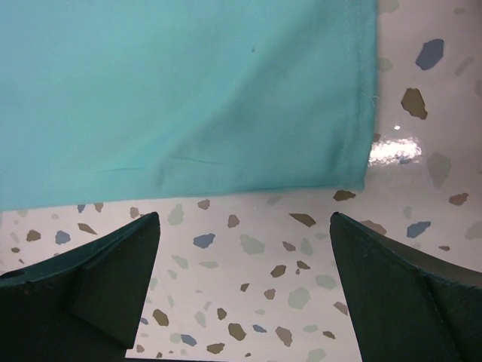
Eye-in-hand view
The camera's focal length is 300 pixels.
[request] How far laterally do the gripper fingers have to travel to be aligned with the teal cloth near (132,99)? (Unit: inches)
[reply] Maybe 3.0 in to the left.
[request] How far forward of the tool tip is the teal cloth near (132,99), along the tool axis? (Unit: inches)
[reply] 3.7 in ahead.
